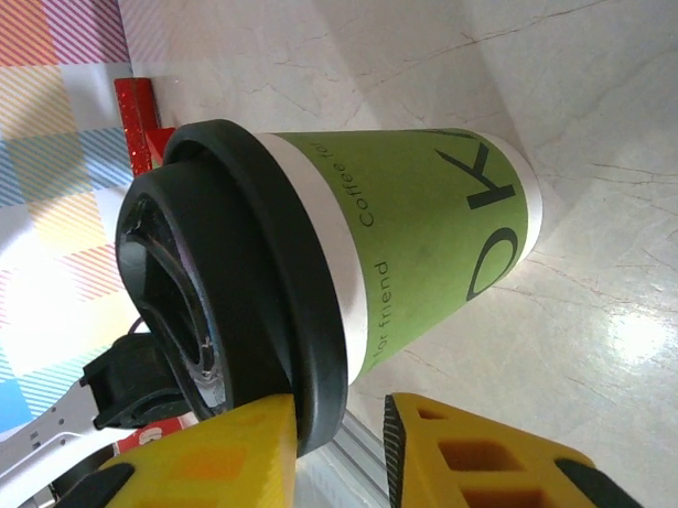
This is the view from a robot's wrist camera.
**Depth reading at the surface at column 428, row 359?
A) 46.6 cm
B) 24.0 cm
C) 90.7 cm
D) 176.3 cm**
B)

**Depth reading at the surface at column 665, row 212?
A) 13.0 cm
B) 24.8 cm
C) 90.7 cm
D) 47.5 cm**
A)

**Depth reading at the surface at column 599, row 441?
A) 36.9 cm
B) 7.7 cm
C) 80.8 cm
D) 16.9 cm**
D)

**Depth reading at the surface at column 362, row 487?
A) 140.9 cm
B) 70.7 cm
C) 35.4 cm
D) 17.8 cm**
C)

